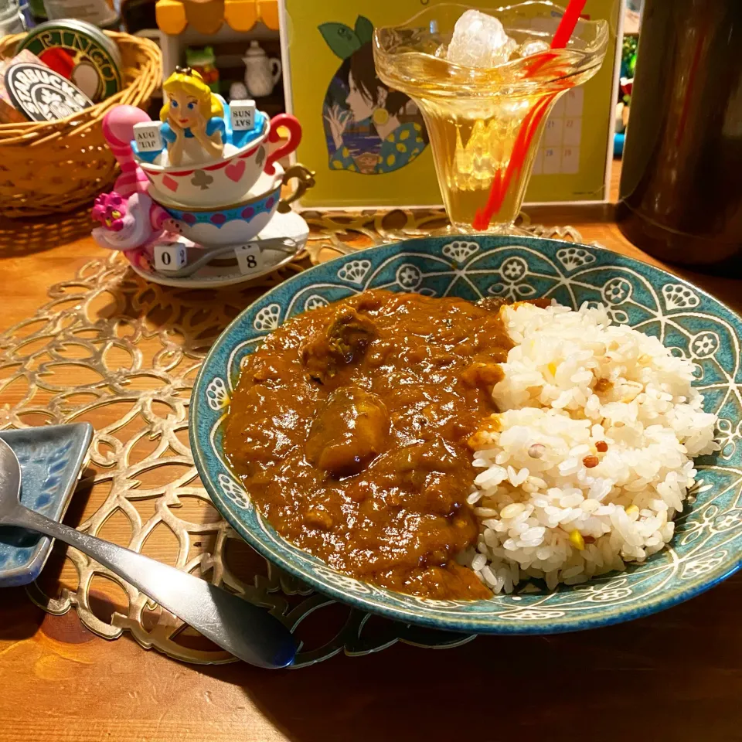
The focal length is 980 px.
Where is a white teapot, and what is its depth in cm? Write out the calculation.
Position in the image: (260, 71)
Endpoints: (255, 41), (263, 97)
Size in pixels = √((263 − 255)² + (97 − 41)²) = 57 px
Actual size ≈ 4.2 cm
Depth = focal length × actual size ÷ size in pixels = 980 × 4.2 ÷ 57 = 72.2 cm
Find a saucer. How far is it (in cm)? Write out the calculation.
Position in the image: (231, 256)
Endpoints: (138, 274), (308, 234)
Size in pixels = √((308 − 138)² + (274 − 234)²) = 175 px
Actual size ≈ 10.7 cm
Depth = focal length × actual size ÷ size in pixels = 980 × 10.7 ÷ 175 = 59.9 cm
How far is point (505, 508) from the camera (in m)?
0.426
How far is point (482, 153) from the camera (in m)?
0.561
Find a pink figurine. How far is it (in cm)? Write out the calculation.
Position in the image: (127, 191)
Endpoints: (121, 106), (129, 250)
Size in pixels = √((129 − 121)² + (250 − 106)²) = 144 px
Actual size ≈ 8.6 cm
Depth = focal length × actual size ÷ size in pixels = 980 × 8.6 ÷ 144 = 58.5 cm
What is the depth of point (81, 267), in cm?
62.7
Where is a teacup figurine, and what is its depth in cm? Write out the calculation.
Position in the image: (191, 118)
Endpoints: (182, 67), (199, 161)
Size in pixels = √((199 − 182)² + (161 − 67)²) = 96 px
Actual size ≈ 5.4 cm
Depth = focal length × actual size ÷ size in pixels = 980 × 5.4 ÷ 96 = 55.1 cm
